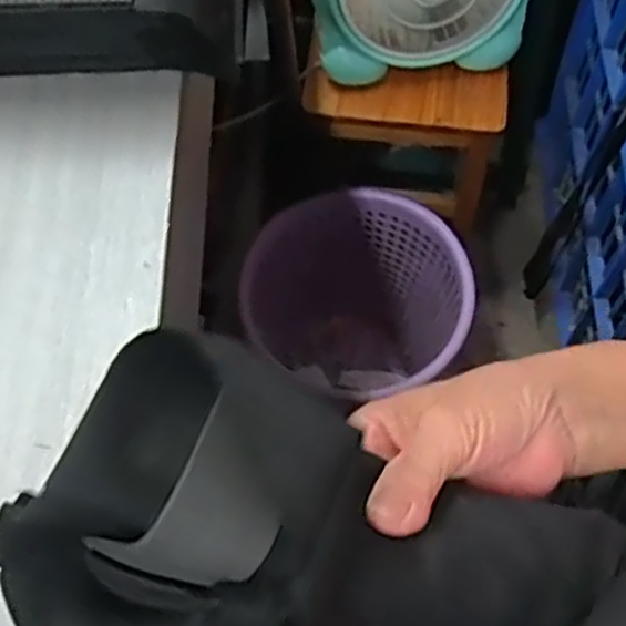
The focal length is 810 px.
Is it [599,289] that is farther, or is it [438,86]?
[599,289]

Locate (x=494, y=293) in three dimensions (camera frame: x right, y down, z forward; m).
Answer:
(0.275, -0.030, 1.223)

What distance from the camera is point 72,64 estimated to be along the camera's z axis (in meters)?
0.495

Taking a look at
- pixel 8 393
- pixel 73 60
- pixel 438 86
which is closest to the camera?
pixel 8 393

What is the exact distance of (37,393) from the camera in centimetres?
41.6

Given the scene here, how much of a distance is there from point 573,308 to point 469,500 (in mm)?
821

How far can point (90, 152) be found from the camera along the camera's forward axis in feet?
1.592

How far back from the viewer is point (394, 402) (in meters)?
0.359

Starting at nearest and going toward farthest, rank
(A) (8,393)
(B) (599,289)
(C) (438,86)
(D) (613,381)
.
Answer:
(D) (613,381), (A) (8,393), (C) (438,86), (B) (599,289)

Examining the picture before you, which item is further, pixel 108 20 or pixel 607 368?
pixel 108 20

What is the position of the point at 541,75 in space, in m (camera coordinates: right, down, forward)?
(0.329, -0.342, 1.170)

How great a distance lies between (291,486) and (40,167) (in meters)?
0.313

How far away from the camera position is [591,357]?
37.2cm

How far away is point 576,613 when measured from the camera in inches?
12.16

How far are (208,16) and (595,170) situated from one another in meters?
0.663

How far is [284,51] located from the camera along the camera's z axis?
83.6 cm

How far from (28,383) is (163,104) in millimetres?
187

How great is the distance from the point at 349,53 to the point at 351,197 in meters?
0.196

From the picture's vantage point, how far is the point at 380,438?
0.348m

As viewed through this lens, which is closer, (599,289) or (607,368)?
(607,368)

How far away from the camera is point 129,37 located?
46.3 centimetres

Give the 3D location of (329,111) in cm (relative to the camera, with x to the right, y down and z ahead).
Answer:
(1.8, -21.9, 88.3)

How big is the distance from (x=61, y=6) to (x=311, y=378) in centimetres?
81.5
